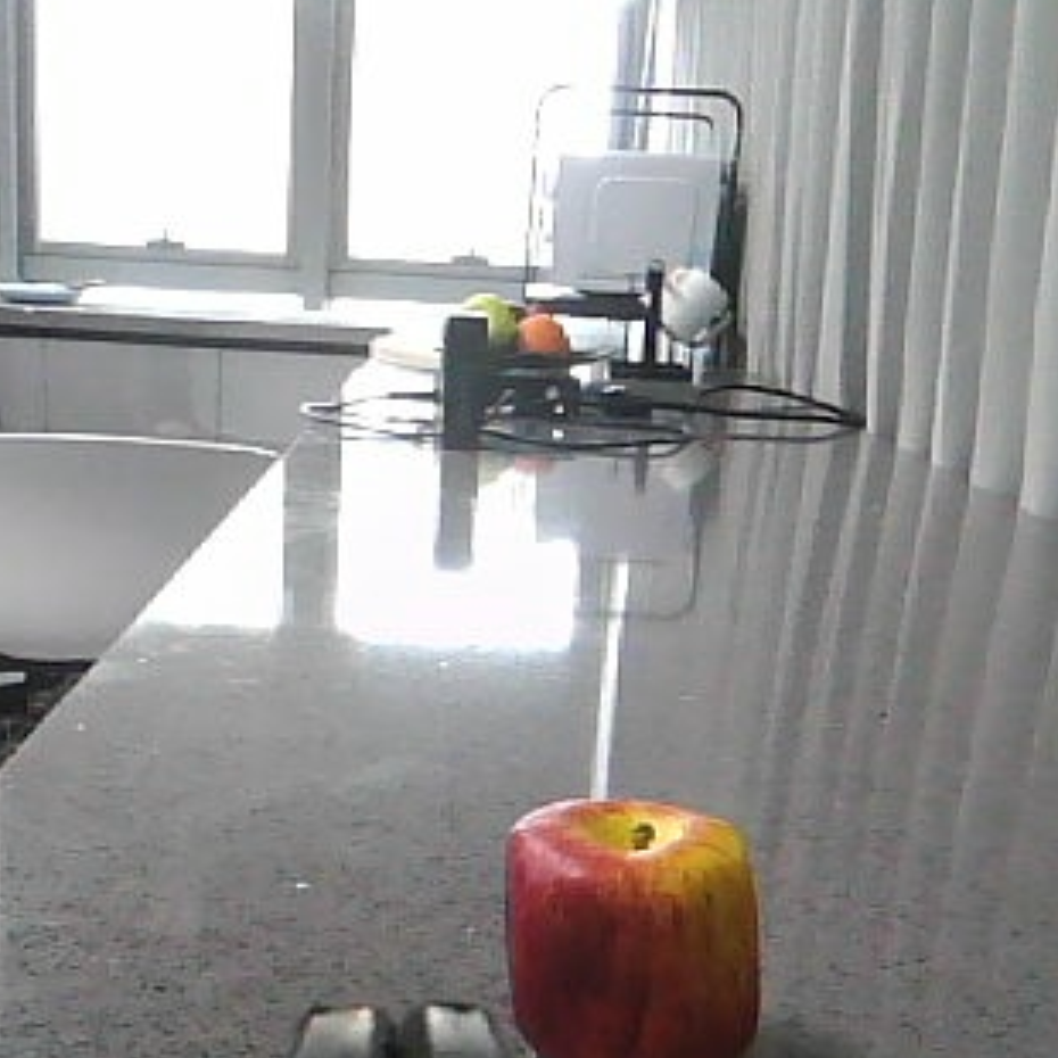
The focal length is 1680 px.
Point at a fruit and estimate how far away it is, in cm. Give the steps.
Pixel: (629, 895)
Edges: (510, 947), (759, 947)
Span in pixels = 759 - 510 = 249 px
Physical span: about 6.1 cm
Distance = focal length * physical span / span in pixels = 1680 * 6.1 / 249 = 41.2 cm
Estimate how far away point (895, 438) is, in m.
1.906
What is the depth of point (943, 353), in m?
1.669
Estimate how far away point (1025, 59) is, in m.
1.481
